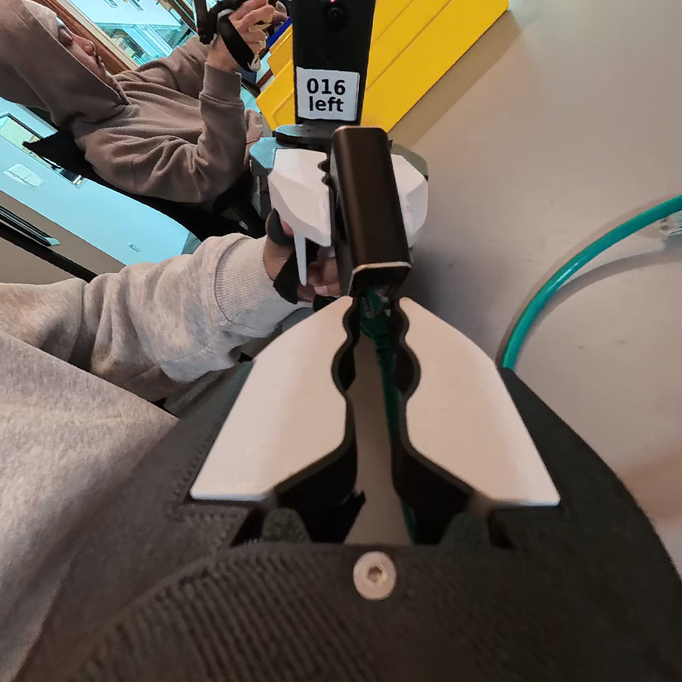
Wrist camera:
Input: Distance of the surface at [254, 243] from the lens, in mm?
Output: 308
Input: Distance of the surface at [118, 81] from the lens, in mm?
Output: 961
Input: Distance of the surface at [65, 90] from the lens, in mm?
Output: 787
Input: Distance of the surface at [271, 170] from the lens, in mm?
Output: 172
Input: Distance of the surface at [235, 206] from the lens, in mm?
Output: 1060
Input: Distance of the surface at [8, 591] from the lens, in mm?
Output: 223
